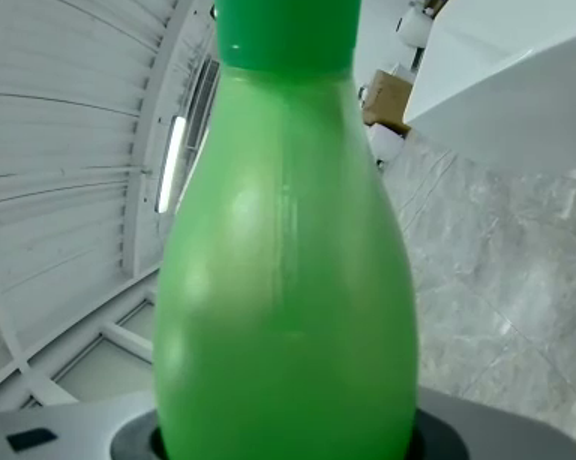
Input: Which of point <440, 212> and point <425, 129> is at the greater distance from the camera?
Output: point <440, 212>
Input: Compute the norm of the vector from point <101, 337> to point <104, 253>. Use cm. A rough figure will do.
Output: 102 cm
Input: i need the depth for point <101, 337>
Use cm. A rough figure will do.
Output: 204 cm
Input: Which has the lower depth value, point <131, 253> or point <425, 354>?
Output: point <425, 354>
